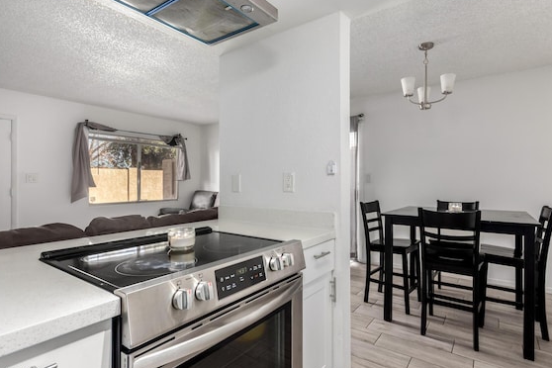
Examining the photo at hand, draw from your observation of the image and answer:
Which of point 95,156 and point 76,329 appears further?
point 95,156

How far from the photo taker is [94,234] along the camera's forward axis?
1855mm

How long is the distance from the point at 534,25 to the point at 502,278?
8.15 feet

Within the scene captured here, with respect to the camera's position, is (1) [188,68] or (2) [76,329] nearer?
(2) [76,329]

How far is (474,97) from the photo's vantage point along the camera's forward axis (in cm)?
329

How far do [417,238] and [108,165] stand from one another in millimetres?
4864

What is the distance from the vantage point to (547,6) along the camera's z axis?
6.10 feet

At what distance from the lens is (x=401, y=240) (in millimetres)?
2921

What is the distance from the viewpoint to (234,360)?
1.07m

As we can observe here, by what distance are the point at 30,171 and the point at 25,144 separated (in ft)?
1.18

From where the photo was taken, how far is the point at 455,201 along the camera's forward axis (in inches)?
135

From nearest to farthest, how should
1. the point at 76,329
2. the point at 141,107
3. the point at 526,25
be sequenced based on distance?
1. the point at 76,329
2. the point at 526,25
3. the point at 141,107

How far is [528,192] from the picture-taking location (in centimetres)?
302

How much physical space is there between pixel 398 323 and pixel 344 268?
111cm

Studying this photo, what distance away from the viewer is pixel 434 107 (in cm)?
355

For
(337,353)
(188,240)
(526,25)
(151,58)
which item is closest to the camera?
(188,240)

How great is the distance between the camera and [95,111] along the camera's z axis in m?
4.92

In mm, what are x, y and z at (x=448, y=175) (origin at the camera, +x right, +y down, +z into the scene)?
(2030, -99, 3481)

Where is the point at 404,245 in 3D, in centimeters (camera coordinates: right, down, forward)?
(116, 56, 270)

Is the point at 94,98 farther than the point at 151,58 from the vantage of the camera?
Yes

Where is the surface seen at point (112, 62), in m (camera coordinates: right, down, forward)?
(-1.54, -1.15, 2.95)

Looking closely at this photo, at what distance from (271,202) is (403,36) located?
167 cm

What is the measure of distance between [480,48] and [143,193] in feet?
17.5
